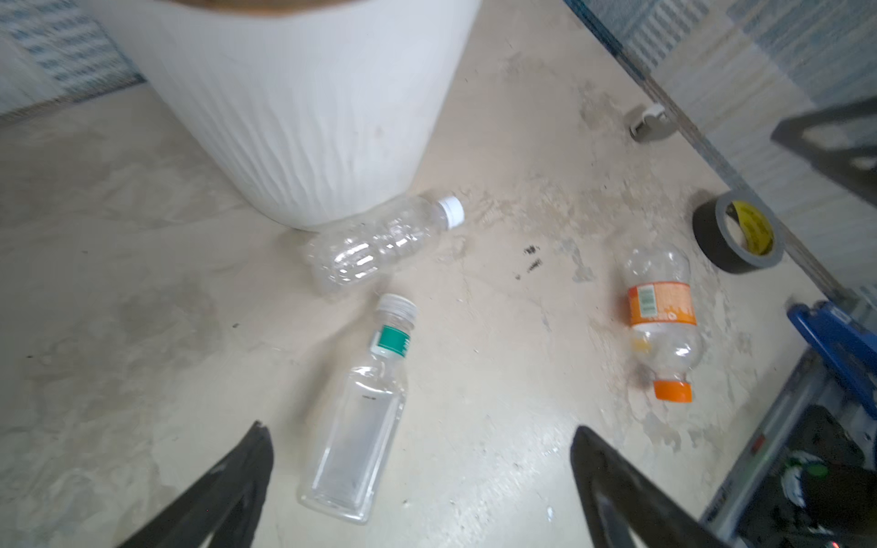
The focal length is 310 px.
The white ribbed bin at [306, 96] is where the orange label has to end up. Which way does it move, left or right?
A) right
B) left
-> B)
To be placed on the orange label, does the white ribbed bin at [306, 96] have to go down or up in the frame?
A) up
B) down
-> B)
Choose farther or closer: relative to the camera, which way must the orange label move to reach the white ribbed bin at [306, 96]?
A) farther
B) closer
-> B)
